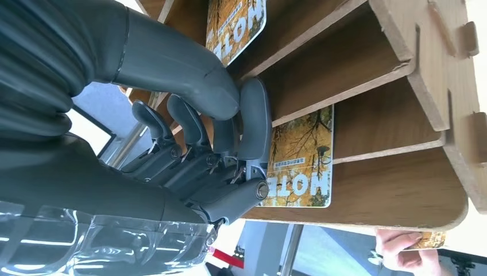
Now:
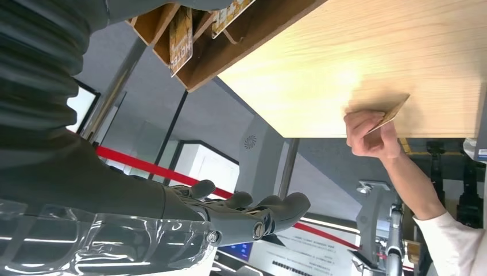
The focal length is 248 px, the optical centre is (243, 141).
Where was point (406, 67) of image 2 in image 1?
hidden
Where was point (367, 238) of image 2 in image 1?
out of view
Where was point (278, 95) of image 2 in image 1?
hidden
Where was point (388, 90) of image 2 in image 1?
hidden
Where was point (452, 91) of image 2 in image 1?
out of view
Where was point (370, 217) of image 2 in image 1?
out of view
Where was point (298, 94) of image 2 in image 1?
hidden
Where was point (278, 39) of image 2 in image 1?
hidden
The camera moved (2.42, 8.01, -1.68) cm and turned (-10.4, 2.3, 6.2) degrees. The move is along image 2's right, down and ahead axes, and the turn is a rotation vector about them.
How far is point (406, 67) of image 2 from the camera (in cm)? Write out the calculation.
Same point in image 1: hidden, so can't triangulate
Depth: about 32.9 cm
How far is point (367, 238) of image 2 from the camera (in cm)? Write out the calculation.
Same point in image 1: out of view, so can't triangulate
Depth: about 316.6 cm
